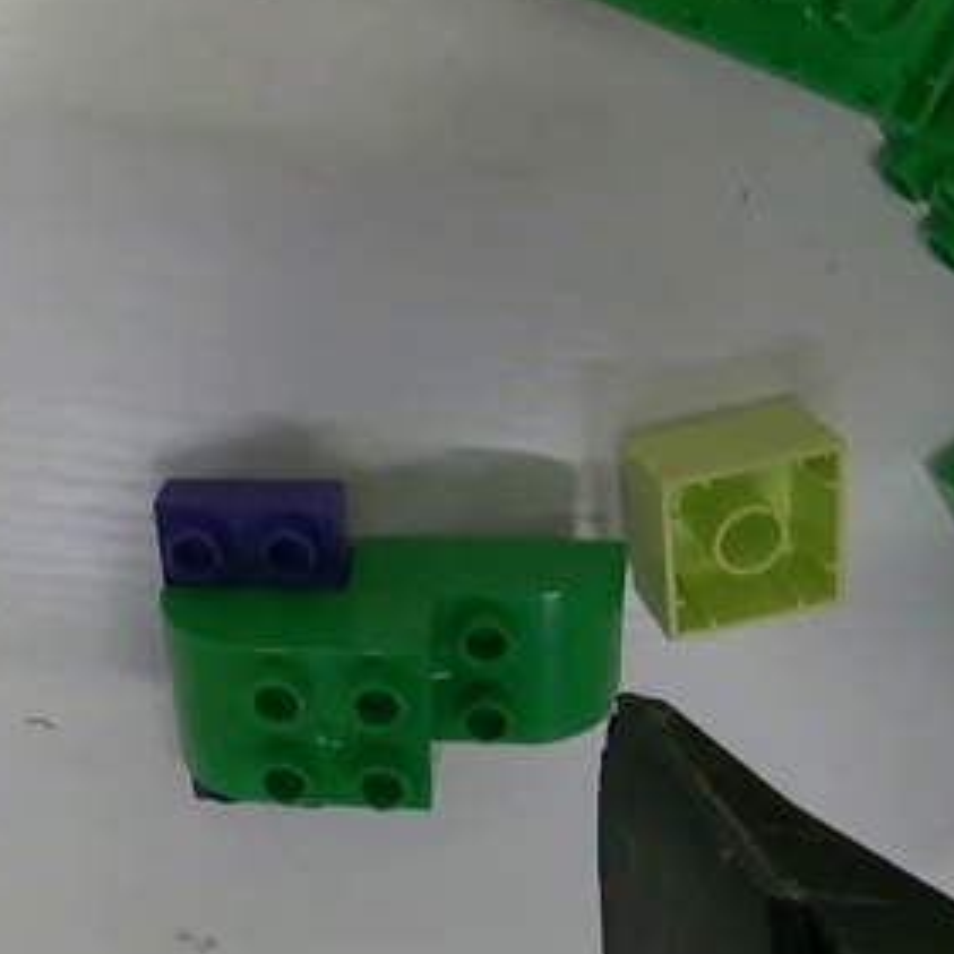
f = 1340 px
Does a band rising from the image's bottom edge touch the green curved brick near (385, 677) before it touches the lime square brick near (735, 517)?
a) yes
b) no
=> a)
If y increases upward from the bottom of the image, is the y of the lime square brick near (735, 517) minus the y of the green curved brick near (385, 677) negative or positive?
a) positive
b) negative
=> a)
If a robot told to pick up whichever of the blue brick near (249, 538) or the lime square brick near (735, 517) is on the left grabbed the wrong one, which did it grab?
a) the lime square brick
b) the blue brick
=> a)
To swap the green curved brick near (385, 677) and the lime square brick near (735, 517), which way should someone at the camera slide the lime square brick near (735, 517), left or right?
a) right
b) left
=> b)
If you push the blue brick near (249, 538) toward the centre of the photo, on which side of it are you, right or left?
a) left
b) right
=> a)
